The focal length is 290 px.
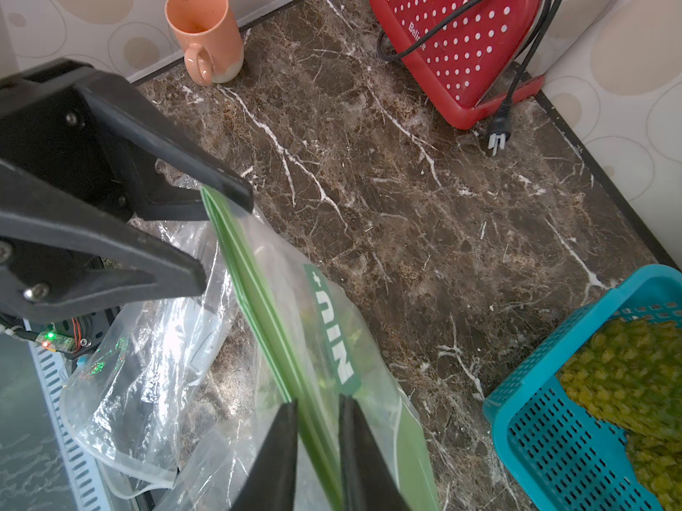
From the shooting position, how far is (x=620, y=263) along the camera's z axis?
441 millimetres

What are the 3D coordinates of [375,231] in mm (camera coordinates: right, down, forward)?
(49, -33, 429)

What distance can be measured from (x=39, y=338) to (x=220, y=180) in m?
0.439

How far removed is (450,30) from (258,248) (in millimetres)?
419

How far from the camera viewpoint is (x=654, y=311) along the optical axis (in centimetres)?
35.5

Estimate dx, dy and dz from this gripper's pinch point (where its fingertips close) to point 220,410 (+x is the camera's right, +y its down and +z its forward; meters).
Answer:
(-0.155, 0.144, 0.277)

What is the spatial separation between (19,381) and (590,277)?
2.658 ft

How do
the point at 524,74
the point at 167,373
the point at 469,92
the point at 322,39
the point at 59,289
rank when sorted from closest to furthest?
the point at 59,289 < the point at 167,373 < the point at 469,92 < the point at 524,74 < the point at 322,39

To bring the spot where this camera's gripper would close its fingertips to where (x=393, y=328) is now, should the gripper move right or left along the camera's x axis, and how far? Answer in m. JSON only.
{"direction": "right", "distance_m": 0.078}

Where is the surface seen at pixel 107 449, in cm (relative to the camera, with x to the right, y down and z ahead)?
(-22.3, 17.2, 25.5)

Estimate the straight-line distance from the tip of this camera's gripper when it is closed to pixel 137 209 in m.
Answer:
0.141

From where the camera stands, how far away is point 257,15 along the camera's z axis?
0.546 meters

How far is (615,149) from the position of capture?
0.468 m

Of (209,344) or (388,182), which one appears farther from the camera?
(388,182)

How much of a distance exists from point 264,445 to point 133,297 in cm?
7.7

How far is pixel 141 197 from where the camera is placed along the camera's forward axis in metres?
0.144

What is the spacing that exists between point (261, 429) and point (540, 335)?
393 mm

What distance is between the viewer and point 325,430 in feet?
0.299

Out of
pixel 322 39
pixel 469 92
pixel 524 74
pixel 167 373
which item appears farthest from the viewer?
pixel 322 39

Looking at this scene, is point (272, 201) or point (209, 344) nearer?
point (209, 344)

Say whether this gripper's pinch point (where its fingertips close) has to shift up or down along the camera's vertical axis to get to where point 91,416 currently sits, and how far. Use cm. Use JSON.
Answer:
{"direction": "down", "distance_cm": 9.7}

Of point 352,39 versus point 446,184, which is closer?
point 446,184

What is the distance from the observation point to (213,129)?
17.53 inches

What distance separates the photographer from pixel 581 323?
313mm

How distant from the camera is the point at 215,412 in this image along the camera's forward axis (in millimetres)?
372

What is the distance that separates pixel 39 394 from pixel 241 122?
1.525 feet

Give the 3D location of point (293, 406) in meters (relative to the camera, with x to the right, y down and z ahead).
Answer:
(-0.015, 0.044, 0.088)
